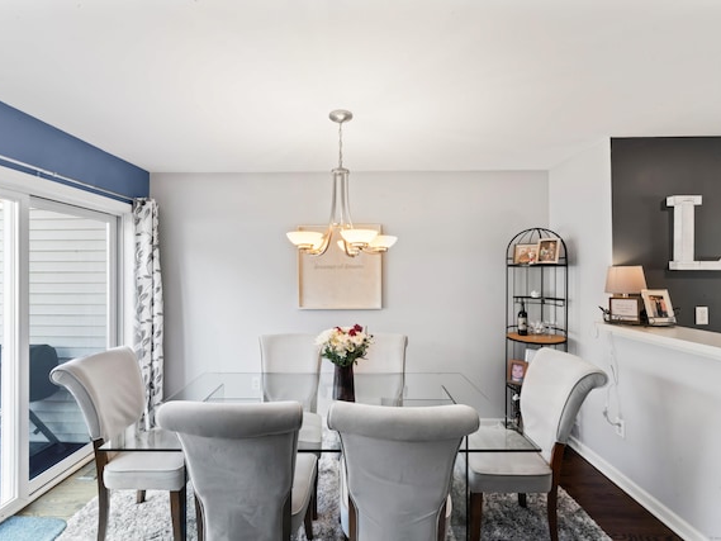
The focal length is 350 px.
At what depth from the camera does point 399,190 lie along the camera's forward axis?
3416 mm

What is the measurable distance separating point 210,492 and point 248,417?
0.40 m

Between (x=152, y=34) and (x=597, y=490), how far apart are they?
11.9 ft

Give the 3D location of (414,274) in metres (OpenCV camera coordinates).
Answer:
(0.53, 0.04, 3.42)

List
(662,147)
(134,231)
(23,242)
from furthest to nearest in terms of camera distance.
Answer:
(134,231)
(662,147)
(23,242)

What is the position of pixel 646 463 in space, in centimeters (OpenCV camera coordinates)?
(181, 122, 227)

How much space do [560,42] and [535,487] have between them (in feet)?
6.78

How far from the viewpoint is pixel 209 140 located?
8.42 ft

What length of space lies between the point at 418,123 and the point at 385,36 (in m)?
0.92

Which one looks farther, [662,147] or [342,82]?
[662,147]

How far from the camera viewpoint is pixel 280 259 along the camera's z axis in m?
3.38

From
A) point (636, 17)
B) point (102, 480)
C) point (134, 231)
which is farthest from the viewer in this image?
point (134, 231)

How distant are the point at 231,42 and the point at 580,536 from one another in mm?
3072

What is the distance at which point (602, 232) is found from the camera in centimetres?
268

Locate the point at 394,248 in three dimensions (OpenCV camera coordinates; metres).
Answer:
(0.33, -0.21, 3.41)

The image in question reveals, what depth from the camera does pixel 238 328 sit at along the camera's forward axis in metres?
3.35

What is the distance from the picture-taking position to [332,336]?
6.51ft

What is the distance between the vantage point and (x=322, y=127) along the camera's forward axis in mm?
2350

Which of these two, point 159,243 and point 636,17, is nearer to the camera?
point 636,17

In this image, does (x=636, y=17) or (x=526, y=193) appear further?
(x=526, y=193)

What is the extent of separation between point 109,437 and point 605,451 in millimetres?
3295

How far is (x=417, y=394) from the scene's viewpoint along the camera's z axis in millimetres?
2247

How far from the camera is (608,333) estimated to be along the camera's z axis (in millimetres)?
2611
